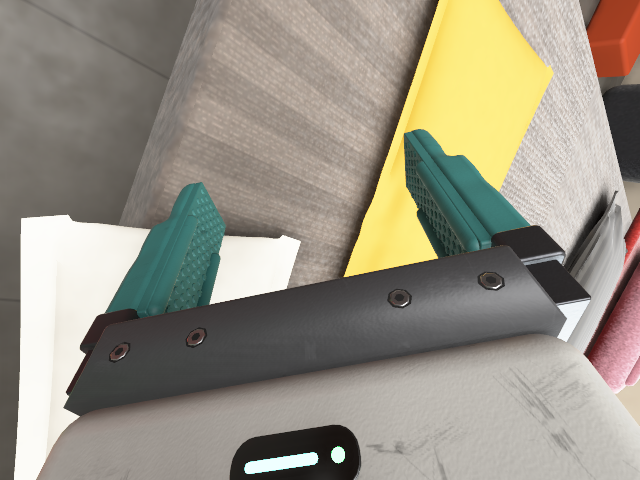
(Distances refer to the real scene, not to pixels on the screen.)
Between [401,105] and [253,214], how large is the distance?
0.185 meters

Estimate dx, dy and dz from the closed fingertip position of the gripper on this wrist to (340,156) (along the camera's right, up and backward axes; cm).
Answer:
(2.5, 4.9, -13.5)

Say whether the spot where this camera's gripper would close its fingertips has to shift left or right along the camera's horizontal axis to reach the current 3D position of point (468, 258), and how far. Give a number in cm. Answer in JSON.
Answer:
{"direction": "right", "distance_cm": 3.8}

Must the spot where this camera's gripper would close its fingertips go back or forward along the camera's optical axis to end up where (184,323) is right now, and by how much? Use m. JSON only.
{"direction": "back", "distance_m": 0.082}

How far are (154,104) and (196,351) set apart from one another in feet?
2.247

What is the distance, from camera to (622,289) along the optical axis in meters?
1.348

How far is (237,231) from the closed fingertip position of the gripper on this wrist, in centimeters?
11.9

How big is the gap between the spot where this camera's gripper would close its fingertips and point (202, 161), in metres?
0.106

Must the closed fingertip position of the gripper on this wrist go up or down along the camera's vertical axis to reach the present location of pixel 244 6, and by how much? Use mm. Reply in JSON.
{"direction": "up", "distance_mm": 124}

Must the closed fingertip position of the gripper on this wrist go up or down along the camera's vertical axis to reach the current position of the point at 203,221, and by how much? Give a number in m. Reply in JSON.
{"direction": "down", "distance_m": 0.019}

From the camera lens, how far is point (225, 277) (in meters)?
0.233

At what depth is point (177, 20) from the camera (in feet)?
1.919

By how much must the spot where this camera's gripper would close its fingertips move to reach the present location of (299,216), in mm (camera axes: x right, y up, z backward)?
(-12, -6, -131)

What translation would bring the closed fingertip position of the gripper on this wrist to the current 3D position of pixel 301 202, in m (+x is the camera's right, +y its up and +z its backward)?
(-0.010, 0.006, -0.127)

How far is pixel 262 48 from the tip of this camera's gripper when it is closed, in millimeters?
129

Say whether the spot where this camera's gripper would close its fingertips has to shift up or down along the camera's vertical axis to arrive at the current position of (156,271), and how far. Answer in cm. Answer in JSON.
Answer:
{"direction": "down", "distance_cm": 3.8}

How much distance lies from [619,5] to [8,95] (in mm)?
2246

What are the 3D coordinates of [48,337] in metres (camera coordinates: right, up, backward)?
(-0.166, -0.059, -0.189)

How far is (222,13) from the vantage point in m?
0.199

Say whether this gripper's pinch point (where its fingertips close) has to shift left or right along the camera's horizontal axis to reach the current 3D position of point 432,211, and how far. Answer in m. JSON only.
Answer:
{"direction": "right", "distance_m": 0.049}
